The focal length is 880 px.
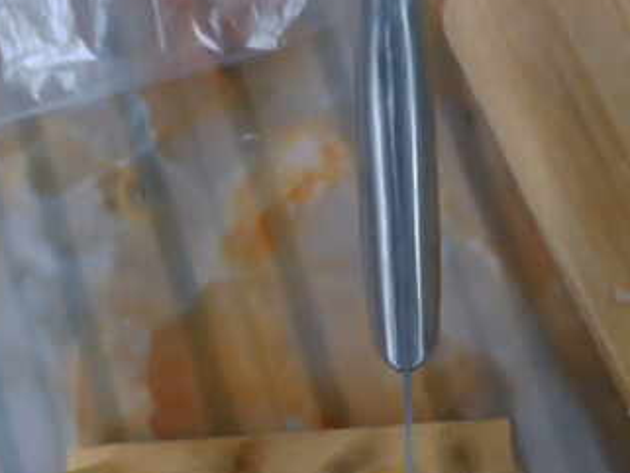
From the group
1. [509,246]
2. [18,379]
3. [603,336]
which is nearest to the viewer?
[603,336]

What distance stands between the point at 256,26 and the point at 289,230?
0.081 metres

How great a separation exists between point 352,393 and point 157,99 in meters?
0.138

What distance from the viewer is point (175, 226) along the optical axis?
350 millimetres

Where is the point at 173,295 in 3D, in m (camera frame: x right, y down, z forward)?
(-0.053, 0.023, 0.346)

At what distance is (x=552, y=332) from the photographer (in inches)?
12.58

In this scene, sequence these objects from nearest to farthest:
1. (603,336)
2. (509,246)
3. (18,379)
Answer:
(603,336) < (509,246) < (18,379)

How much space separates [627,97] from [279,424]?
17.5 centimetres

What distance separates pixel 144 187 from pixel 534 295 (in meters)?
0.156

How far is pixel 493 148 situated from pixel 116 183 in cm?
14.6

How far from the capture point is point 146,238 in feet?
1.153

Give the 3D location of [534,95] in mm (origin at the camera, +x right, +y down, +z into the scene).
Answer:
(80, -52, 318)

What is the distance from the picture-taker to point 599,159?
310mm

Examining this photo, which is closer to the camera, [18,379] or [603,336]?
[603,336]

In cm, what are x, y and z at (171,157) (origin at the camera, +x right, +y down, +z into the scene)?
(-5.5, -3.0, 35.5)

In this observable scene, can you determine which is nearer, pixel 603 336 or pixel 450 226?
pixel 603 336

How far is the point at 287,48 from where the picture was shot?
13.95 inches

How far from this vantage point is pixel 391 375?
327mm

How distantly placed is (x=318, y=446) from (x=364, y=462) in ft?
0.056

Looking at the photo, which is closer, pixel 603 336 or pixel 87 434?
pixel 603 336

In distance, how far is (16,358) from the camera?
0.352 meters

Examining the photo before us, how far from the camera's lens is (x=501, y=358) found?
1.054ft

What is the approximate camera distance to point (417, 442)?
0.309 meters
